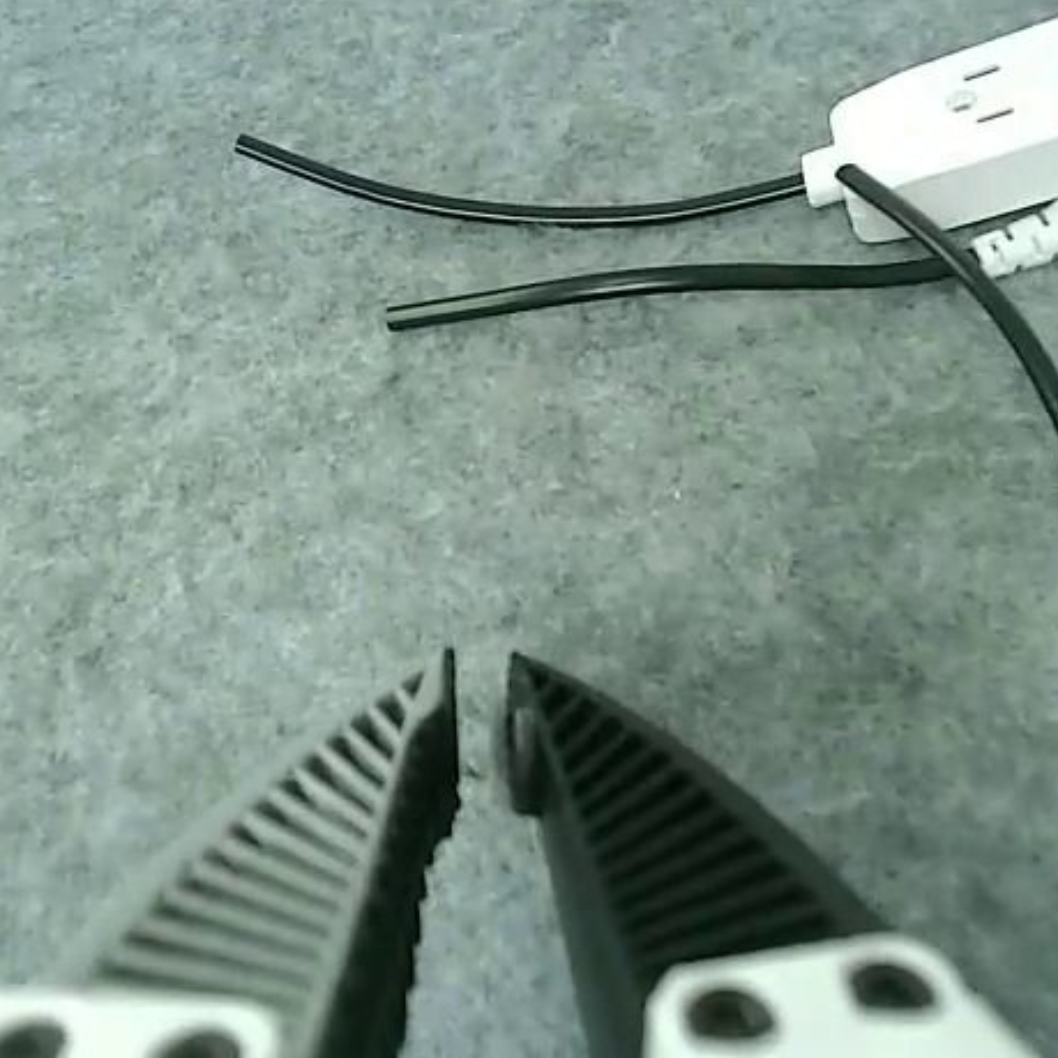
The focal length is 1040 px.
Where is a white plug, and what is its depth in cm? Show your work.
Location: (990, 130)
Opposite edges: (931, 63), (985, 218)
Size in pixels = sqrt((985 - 931)^2 + (218 - 63)^2) = 164 px
Physical size: about 3.3 cm
Depth = focal length * physical size / size in pixels = 1040 * 3.3 / 164 = 20.9 cm
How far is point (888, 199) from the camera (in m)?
0.21
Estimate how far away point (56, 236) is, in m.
0.26
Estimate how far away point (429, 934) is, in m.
0.18
